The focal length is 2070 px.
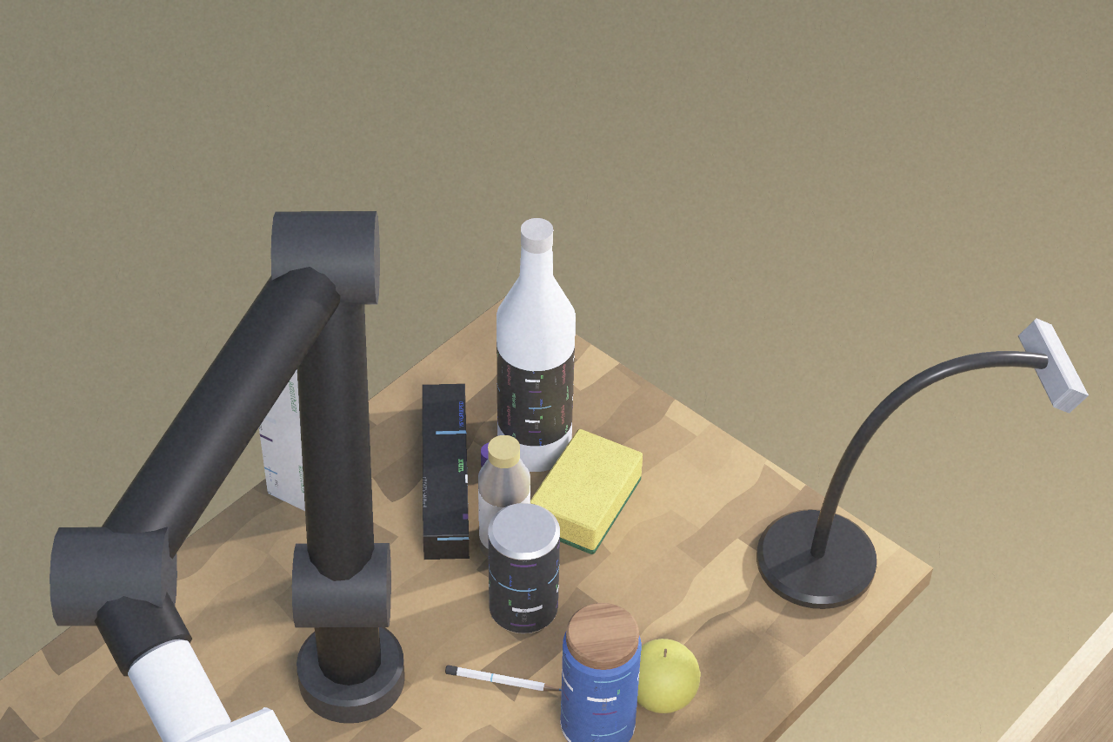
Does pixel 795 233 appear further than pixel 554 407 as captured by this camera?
Yes

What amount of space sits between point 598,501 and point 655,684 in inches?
8.92

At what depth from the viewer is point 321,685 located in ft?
6.156

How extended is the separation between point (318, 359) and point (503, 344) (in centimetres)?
33.9

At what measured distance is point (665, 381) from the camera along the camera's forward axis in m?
3.155

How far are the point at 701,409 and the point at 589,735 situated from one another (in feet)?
4.313

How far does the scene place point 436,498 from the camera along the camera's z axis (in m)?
2.024

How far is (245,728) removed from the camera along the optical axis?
1.501m

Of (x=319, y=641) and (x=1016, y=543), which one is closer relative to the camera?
(x=319, y=641)

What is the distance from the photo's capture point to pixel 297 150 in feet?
11.499

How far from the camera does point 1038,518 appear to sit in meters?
2.983

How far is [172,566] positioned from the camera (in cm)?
156.4

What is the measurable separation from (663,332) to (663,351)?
0.041m

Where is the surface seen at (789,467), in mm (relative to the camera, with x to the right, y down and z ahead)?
(341, 142, 3041)

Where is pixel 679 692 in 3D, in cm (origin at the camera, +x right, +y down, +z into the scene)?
(11.1, 28.9, 186.4)

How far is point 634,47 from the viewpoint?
371.0 cm

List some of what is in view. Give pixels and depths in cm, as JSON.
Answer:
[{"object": "sponge", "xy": [589, 488], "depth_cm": 203.2}, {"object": "pencil", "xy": [500, 679], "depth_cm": 191.6}]

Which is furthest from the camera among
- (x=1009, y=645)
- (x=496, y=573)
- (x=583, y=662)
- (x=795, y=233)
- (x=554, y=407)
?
(x=795, y=233)
